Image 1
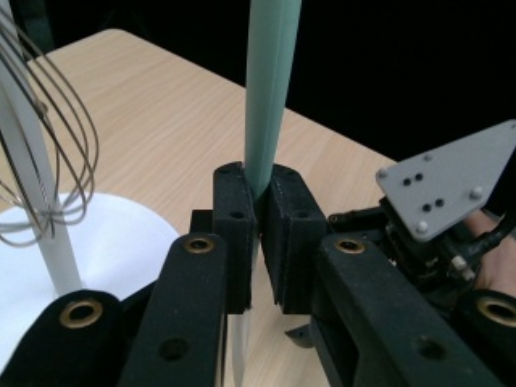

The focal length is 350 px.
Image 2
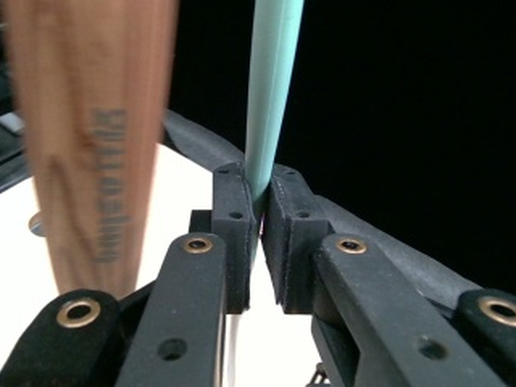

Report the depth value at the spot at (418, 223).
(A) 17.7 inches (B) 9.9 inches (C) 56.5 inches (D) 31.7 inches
C
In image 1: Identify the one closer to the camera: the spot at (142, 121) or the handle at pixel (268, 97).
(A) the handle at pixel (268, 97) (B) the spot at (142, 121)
A
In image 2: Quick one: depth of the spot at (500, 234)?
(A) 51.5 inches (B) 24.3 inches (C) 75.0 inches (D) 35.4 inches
A
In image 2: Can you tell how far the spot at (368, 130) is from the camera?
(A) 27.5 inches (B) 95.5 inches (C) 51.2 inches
C
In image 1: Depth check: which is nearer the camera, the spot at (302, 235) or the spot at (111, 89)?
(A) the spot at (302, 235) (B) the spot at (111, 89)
A
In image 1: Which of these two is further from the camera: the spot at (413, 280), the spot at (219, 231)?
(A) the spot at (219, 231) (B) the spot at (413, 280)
B
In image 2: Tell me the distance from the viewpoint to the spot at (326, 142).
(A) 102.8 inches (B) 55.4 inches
B
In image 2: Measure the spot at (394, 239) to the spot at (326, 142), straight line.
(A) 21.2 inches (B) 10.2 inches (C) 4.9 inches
A
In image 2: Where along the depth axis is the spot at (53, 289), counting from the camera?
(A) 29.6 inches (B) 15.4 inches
B
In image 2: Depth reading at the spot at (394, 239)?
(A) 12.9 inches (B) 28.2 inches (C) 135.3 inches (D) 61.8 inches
D
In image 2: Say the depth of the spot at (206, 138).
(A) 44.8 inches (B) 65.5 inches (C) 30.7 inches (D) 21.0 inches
B
